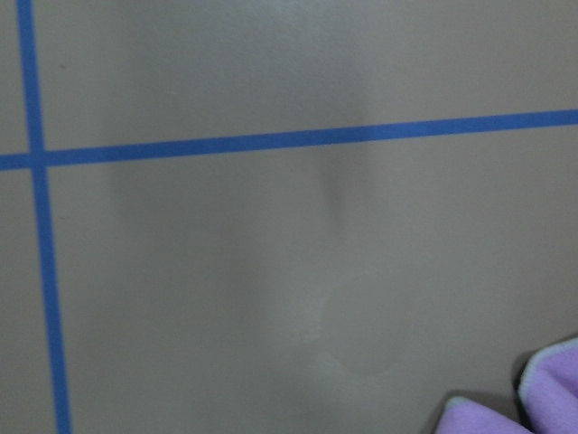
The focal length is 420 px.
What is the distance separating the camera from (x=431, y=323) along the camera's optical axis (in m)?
0.282

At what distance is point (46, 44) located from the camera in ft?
0.859

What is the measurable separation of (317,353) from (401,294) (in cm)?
6.9

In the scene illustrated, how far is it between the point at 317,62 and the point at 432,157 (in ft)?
0.318

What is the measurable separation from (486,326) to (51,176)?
0.997ft

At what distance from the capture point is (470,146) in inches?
10.81

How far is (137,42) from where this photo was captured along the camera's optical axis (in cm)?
26.4

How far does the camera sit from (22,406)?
0.904 feet

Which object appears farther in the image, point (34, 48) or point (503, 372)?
point (503, 372)

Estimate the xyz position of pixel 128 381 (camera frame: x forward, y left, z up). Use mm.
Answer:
(278, 107, -110)

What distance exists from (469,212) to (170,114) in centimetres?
20.6

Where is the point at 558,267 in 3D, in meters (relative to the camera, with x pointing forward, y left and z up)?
(0.282, -0.182, -0.035)

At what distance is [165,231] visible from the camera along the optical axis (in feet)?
0.894

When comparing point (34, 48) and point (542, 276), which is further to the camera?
point (542, 276)

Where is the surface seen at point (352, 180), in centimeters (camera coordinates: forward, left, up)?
(27.4, -4.1, 2.3)

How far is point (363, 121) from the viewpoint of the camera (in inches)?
10.68

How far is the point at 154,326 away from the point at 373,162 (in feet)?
0.592

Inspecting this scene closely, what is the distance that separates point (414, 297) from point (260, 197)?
0.402 feet

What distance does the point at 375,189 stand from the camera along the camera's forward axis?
0.902ft

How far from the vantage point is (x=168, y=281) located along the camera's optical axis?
0.901 ft
